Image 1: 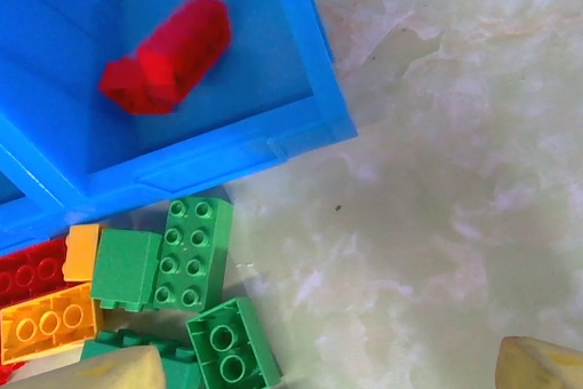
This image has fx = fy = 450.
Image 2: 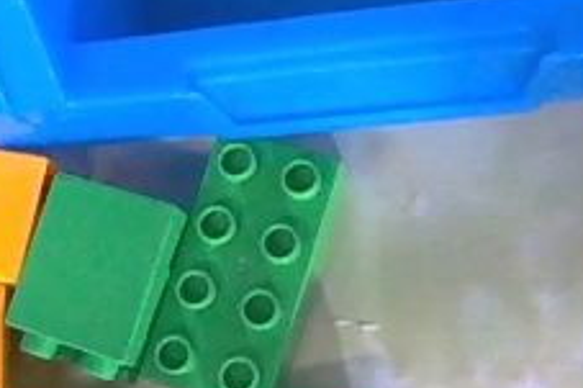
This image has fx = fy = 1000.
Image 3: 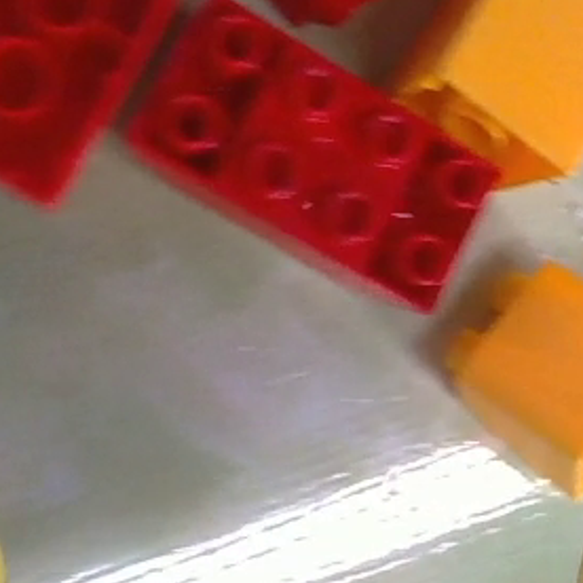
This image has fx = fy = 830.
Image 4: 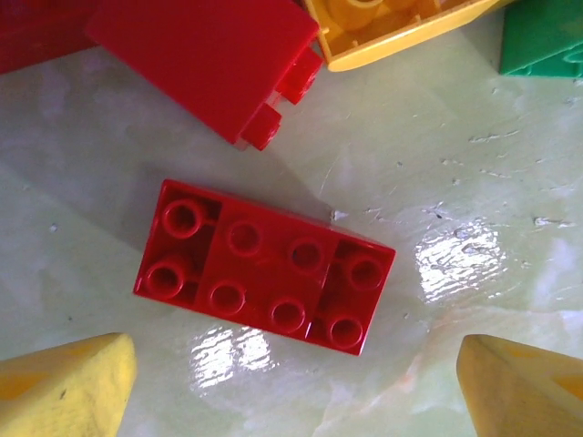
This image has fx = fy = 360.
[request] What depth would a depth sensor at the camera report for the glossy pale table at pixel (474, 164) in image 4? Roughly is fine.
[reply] 113 millimeters
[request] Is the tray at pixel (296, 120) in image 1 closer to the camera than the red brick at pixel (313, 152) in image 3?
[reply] no
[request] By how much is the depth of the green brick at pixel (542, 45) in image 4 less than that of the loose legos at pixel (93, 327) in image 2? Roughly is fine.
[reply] 138 millimeters
